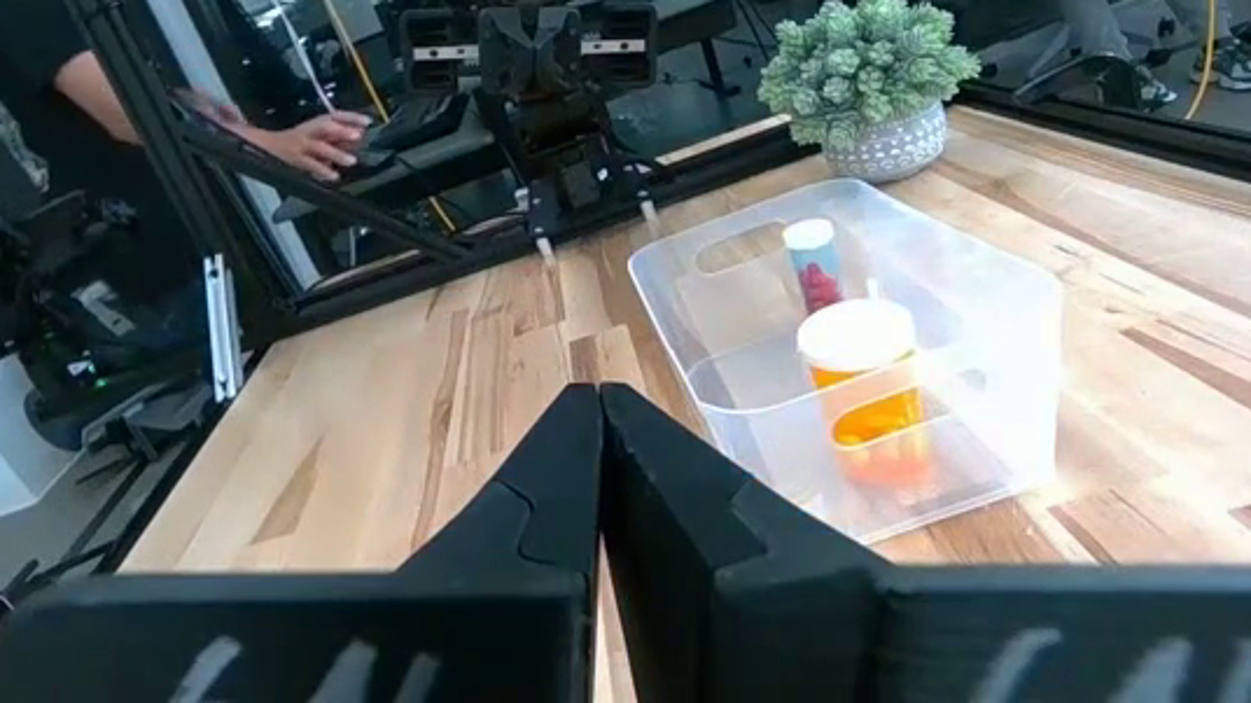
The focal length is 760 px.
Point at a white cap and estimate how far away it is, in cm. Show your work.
Location: (857, 332)
Opposite edges: (797, 336), (913, 336)
Size in pixels = 913 − 797 = 116 px
True size ≈ 4.5 cm
Depth = focal length × true size ÷ size in pixels = 760 × 4.5 ÷ 116 = 29.5 cm
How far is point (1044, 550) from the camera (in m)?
0.27
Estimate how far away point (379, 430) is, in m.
0.53
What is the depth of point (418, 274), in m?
0.77
